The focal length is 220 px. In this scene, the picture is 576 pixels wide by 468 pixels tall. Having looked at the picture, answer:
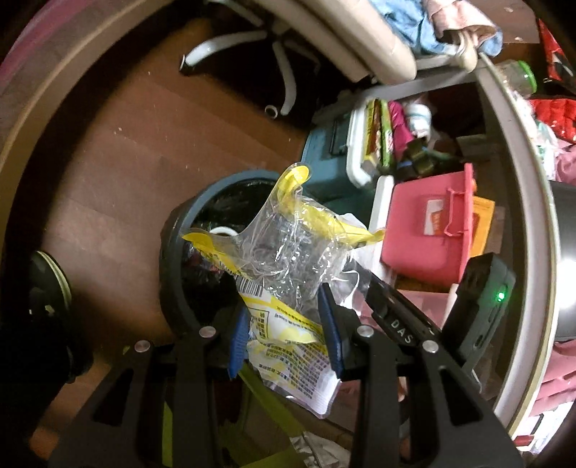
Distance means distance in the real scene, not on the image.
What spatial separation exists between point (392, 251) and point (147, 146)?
62.2 cm

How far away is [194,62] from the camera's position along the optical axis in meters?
0.42

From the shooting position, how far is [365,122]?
0.57 m

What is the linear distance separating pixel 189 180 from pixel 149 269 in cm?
23.8

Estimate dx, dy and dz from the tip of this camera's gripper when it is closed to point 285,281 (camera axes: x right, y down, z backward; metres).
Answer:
(0.000, -0.008, 0.007)

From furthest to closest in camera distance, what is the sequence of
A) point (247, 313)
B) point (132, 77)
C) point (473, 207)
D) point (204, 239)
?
1. point (132, 77)
2. point (473, 207)
3. point (204, 239)
4. point (247, 313)

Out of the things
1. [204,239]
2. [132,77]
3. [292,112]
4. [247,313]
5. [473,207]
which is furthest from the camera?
[292,112]

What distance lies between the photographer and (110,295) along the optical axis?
37.1cm

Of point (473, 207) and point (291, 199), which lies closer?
point (291, 199)

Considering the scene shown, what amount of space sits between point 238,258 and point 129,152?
1.587 ft

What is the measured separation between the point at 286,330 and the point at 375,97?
744 mm

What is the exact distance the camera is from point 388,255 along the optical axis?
1.517 ft

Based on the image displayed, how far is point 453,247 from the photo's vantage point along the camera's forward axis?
0.32m

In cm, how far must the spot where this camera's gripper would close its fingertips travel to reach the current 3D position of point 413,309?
10.0

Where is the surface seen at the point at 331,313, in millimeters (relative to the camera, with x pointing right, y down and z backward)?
(20, 34, -91)

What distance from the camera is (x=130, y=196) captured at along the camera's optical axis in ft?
1.34

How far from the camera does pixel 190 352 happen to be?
62 mm

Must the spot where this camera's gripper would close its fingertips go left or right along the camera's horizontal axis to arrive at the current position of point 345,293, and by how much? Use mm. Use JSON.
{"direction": "right", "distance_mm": 45}

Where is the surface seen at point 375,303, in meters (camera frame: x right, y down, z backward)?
(0.070, 0.054, -0.159)

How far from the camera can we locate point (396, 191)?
1.619ft

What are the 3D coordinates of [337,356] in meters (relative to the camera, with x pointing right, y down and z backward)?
(0.018, 0.044, -0.070)

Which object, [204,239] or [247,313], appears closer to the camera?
[247,313]

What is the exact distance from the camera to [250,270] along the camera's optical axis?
0.12 metres

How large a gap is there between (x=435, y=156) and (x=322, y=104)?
1.791 feet

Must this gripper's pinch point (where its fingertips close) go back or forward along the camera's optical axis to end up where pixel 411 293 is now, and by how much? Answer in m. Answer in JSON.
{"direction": "forward", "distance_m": 0.196}

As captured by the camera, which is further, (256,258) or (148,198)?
(148,198)

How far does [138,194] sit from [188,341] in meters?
0.49
